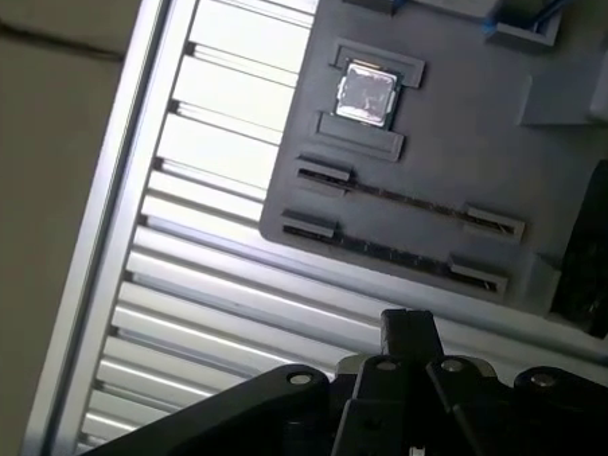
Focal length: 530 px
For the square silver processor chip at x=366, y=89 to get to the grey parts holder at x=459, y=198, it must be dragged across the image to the right.
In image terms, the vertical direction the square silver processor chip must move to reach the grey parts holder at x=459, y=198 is down.
